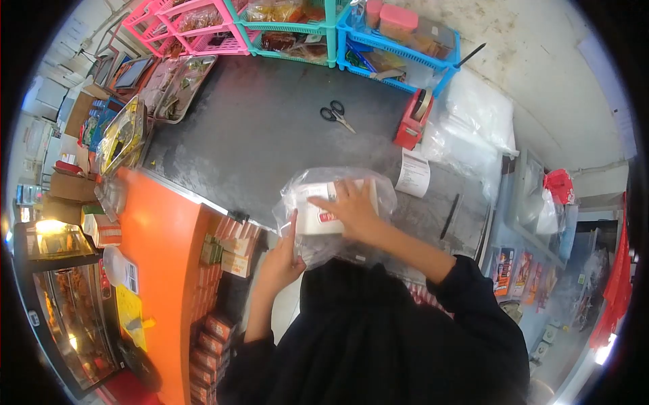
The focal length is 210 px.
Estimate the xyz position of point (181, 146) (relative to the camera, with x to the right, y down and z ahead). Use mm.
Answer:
(-479, -206, 552)

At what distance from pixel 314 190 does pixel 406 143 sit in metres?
0.27

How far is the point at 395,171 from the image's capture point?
52.1 cm

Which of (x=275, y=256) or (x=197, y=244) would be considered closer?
(x=275, y=256)

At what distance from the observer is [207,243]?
0.97 metres

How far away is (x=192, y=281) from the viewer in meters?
0.57

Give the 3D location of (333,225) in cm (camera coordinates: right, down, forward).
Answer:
(1.8, 3.7, 43.7)

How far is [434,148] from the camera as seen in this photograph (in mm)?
487

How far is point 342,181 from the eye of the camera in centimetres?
40.9

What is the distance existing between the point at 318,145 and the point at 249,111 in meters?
0.24

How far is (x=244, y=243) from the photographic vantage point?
1.04 meters

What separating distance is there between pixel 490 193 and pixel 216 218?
914 millimetres

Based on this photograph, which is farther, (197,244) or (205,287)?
(205,287)

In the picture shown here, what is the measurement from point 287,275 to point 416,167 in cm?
39.1

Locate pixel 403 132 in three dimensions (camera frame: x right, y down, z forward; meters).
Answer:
(0.194, -0.187, 0.460)

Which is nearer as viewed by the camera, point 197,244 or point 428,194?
point 428,194

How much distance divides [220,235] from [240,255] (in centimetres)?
32.4

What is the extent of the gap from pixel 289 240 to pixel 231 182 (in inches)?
11.68

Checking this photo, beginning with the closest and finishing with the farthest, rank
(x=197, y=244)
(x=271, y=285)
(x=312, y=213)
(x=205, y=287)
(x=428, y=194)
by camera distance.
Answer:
1. (x=271, y=285)
2. (x=312, y=213)
3. (x=428, y=194)
4. (x=197, y=244)
5. (x=205, y=287)

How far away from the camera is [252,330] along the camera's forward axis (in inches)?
12.81

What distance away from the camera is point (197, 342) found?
3.040 ft

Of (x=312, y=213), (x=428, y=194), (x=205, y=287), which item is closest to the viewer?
(x=312, y=213)

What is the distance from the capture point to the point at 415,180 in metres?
0.47
